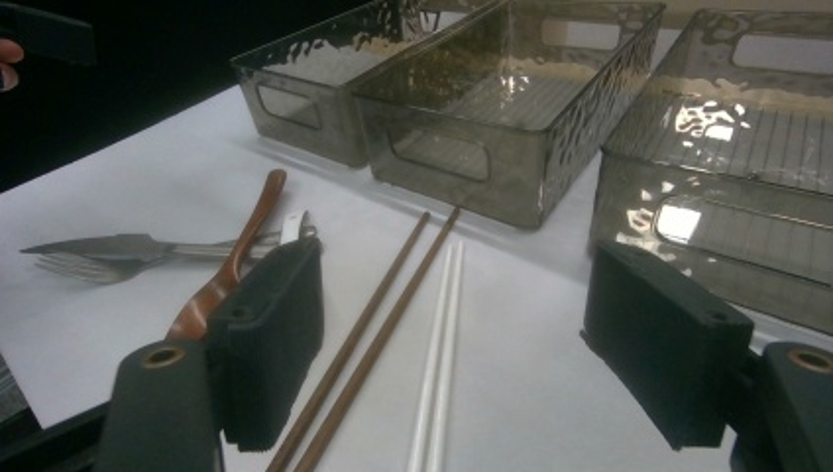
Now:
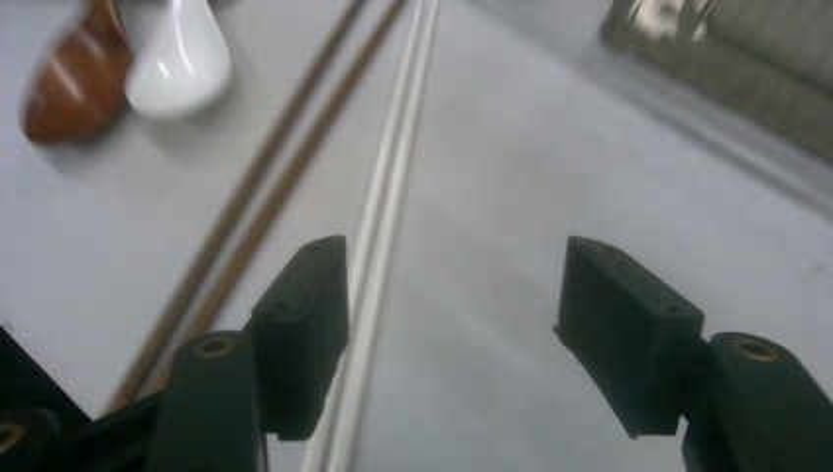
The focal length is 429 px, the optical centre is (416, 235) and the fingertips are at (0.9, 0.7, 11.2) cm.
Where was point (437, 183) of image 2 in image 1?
[478, 370]
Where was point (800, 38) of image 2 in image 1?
[764, 248]
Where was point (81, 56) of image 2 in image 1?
[211, 298]
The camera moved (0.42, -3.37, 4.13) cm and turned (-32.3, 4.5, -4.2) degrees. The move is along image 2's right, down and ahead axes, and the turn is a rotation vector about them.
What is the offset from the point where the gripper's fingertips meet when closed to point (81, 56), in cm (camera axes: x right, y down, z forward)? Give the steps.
Same point in image 1: (211, 298)
Lens distortion: small
Without the rotation = (211, 298) rotated by (32.3, -4.5, 4.2) degrees = (150, 22)
Parallax in x = 150 - 81 = 69 px
Pixels from centre = 150 - 416 = -266 px
Depth = (focal length * move right - pixels from centre * move ahead) / parallax = (429 * 0.42 - (-266) * 4.13) / 69 = (180.18 - (-1098.58)) / 69 = 1278.76 / 69 = 18.5 cm
Right of the camera: about -14.6 cm
Down from the camera: about -7.9 cm
Offset = (right, down, depth) - fingertips = (-14.6, -7.9, 18.5) - (0.9, 0.7, 11.2) = (-15.5, -8.6, 7.3) cm
Would the fingertips close on that exact spot? no
